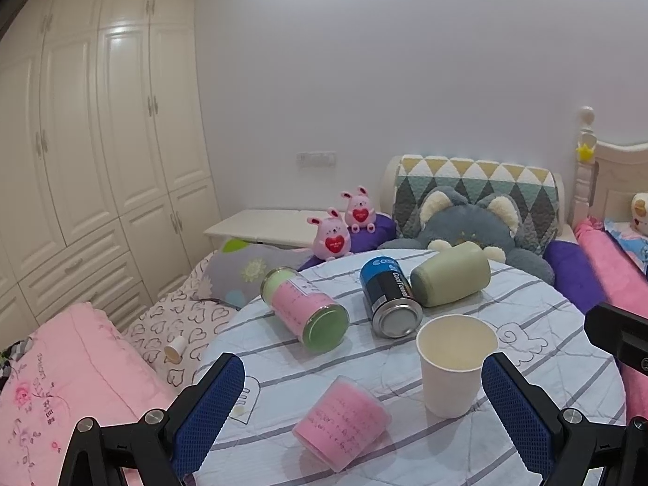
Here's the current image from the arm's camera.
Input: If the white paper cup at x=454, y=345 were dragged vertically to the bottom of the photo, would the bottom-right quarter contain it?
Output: yes
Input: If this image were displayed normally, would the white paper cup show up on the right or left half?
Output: right
